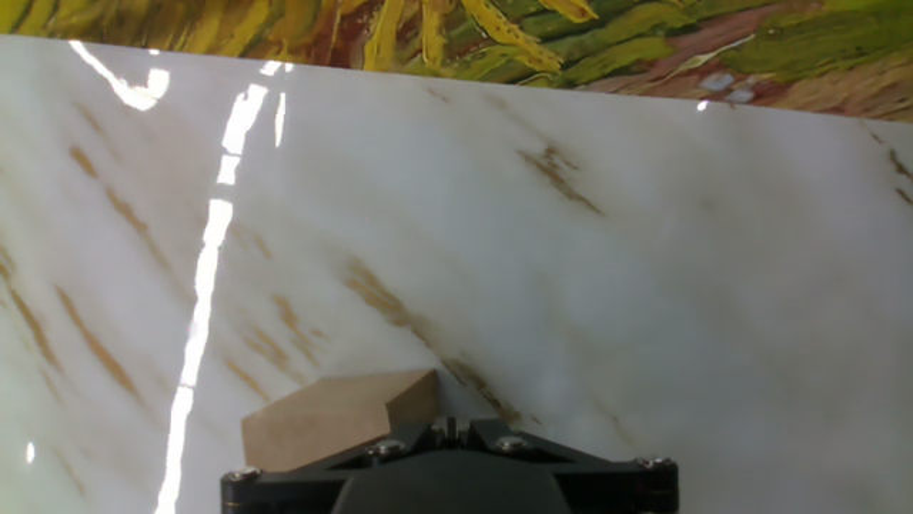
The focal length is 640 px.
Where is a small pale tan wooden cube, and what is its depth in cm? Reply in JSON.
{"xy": [344, 411], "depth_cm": 22.3}
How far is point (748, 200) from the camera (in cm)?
25.3
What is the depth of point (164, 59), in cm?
31.4
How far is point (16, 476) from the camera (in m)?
0.34
